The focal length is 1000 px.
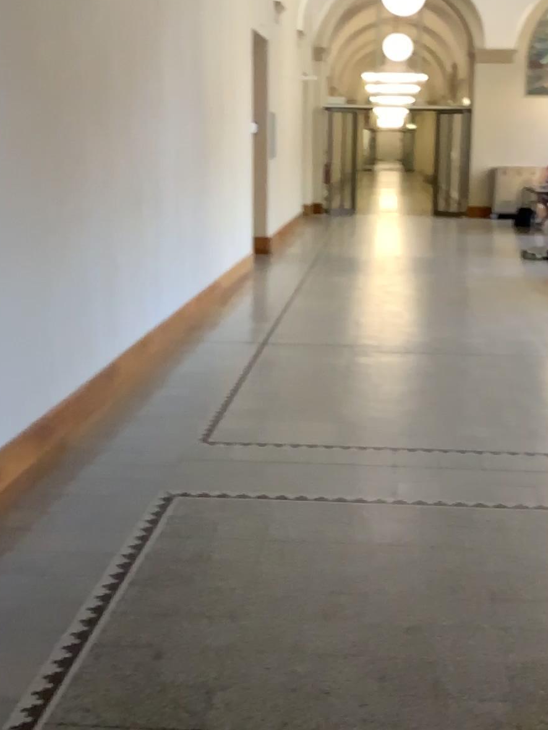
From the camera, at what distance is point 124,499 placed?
4.12 meters

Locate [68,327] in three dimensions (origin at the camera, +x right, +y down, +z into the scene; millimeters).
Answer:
(-991, -185, 4916)

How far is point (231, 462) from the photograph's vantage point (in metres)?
4.58

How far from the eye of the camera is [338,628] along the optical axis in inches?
120

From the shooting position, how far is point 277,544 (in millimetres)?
3677

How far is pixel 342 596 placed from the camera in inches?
129

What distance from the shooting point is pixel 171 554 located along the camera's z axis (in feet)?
11.8

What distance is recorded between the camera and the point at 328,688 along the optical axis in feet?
8.98

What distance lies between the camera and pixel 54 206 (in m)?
4.61

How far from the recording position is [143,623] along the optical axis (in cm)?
309
